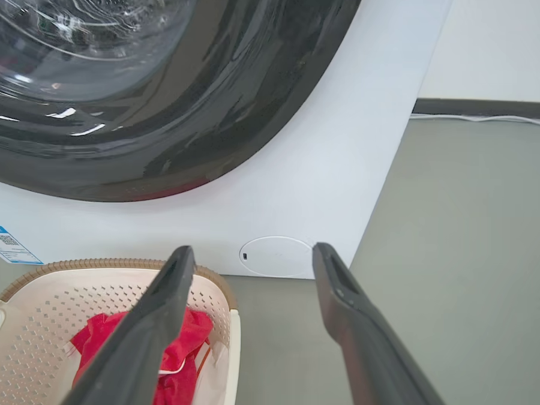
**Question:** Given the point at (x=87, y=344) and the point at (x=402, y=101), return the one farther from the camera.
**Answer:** That would be the point at (x=87, y=344).

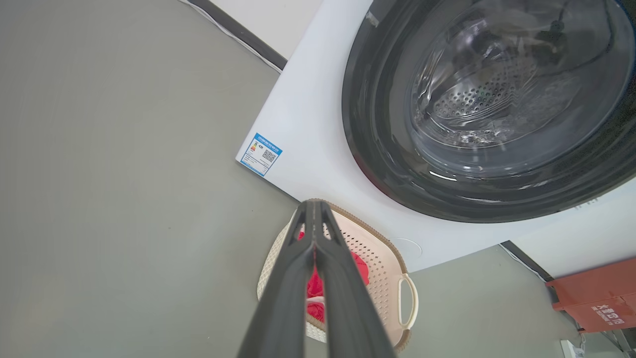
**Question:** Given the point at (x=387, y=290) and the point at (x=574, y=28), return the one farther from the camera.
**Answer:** That would be the point at (x=387, y=290).

